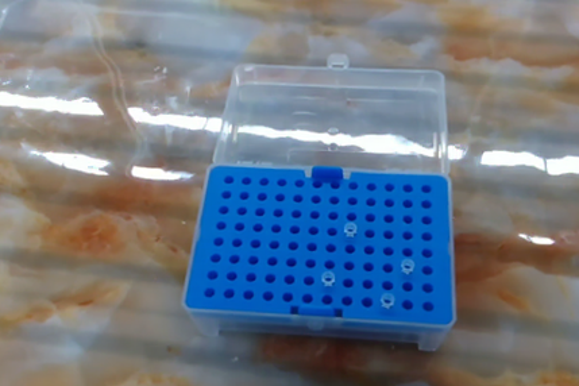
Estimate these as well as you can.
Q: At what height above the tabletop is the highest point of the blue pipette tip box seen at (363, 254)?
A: about 3.6 cm
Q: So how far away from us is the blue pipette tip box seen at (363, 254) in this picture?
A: about 28.6 cm
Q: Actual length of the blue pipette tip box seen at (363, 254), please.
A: about 12.2 cm
